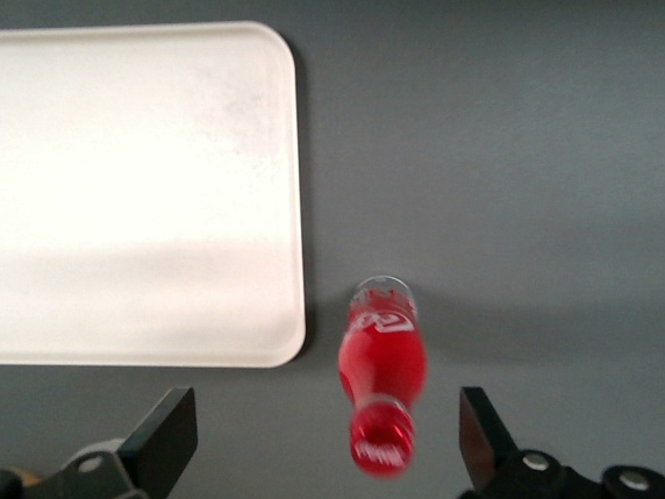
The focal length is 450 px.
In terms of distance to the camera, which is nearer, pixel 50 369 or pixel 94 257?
pixel 94 257

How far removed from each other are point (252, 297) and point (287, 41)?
19.8 centimetres

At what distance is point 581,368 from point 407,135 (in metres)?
0.234

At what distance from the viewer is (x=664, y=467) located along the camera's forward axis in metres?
0.364

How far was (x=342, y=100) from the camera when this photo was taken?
332mm

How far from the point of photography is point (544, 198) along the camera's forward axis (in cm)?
33.2

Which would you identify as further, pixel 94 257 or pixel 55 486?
pixel 94 257

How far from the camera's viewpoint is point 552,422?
36.5cm

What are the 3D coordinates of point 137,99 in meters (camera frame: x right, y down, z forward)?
(-0.148, -0.115, 0.344)

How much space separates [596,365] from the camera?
13.90 inches

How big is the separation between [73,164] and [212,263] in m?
0.133

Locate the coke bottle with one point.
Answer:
(380,383)

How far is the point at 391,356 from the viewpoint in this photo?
0.234m

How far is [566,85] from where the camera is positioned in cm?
31.6

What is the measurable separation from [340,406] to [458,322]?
0.122m

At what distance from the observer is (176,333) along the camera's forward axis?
37.8cm

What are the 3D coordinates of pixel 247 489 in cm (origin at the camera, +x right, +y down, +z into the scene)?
(-7.6, 21.3, 40.2)

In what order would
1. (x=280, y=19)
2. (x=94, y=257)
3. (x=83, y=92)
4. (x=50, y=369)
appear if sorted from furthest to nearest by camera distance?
(x=50, y=369) > (x=94, y=257) > (x=83, y=92) > (x=280, y=19)
